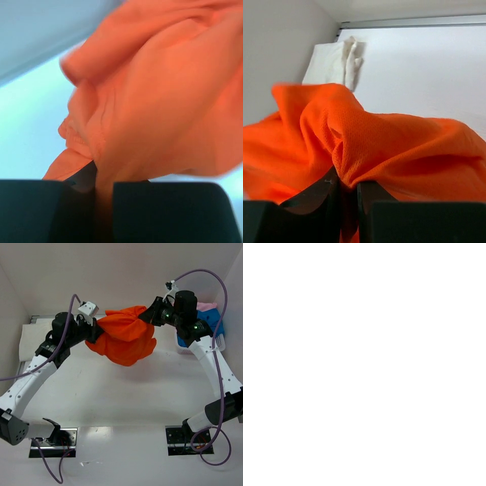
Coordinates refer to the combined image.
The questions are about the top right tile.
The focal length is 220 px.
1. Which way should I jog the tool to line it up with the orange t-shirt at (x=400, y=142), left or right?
Right.
